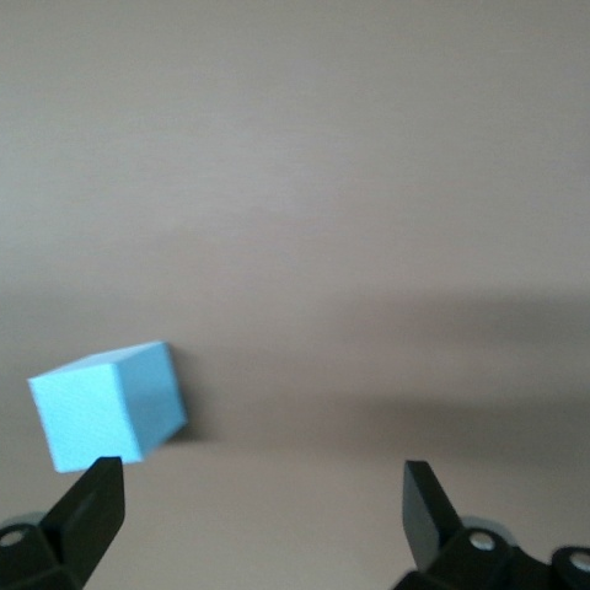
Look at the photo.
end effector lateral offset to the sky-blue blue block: Left: 10 cm
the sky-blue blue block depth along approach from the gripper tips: 12 cm
